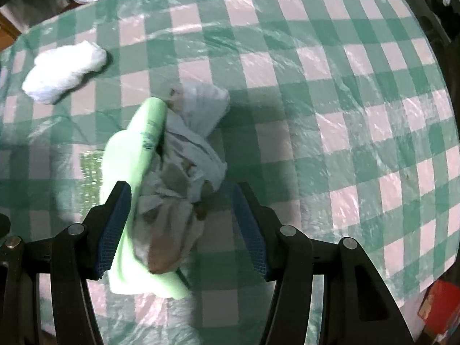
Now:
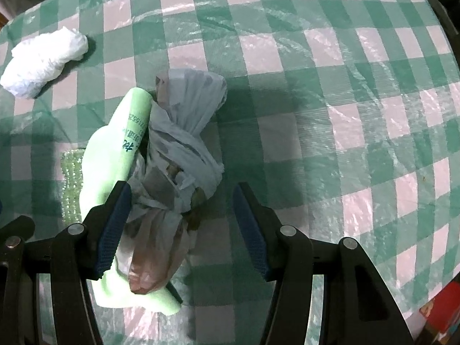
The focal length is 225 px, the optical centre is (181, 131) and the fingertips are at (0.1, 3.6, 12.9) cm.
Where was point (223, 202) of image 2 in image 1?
[227, 197]
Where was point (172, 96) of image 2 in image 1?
[186, 105]
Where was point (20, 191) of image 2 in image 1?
[37, 189]
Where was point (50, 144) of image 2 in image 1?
[69, 146]
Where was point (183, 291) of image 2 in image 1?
[191, 277]
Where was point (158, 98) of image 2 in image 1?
[174, 106]
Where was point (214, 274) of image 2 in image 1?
[219, 261]
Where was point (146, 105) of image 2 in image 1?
[162, 112]
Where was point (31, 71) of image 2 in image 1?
[54, 79]
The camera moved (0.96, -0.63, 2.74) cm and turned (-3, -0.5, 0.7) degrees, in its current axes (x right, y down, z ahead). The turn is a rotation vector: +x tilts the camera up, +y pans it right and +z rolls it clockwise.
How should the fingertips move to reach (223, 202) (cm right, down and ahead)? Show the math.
Match in image 1: (227, 197)
Lens distortion: small
Without the rotation = (227, 197) rotated by (3, 0.5, -0.7) degrees = (229, 184)
Parallax in y = 184 - 202 = -18 px
Pixels from centre = 184 - 131 = 53 px
Depth = (focal length × move down - pixels from centre × move ahead) / parallax = (225 × (-0.63) - 53 × 2.74) / (-18) = (-141.75 - 145.22) / (-18) = -286.97 / (-18) = 15.9 cm
Right of the camera ≈ 3.2 cm
Down from the camera ≈ 5.4 cm
Offset = (right, down, depth) - fingertips = (3.2, 5.4, 15.9) - (0.1, 3.6, 12.9) = (3.1, 1.8, 3.0) cm
Would the fingertips close on that exact spot? no
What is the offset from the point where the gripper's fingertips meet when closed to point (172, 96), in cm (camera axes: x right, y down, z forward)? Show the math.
Match in image 1: (186, 105)
Lens distortion: small
Without the rotation = (186, 105) rotated by (3, 0.5, -0.7) degrees = (188, 93)
Parallax in x = 188 - 172 = 16 px
Pixels from centre = 188 - 181 = 7 px
Depth = (focal length × move right - pixels from centre × move ahead) / parallax = (225 × 0.96 - 7 × 2.74) / 16 = (216 - 19.18) / 16 = 196.82 / 16 = 12.3 cm
Right of the camera = (x - centre x) × depth / focal length = (172 - 181) × 12.3 / 225 = -0.5 cm
Down from the camera = (y - centre y) × depth / focal length = (96 - 131) × 12.3 / 225 = -1.9 cm
Offset = (right, down, depth) - fingertips = (-0.5, -1.9, 12.3) - (0.1, 3.6, 12.9) = (-0.6, -5.5, -0.6) cm
Would the fingertips close on that exact spot? no
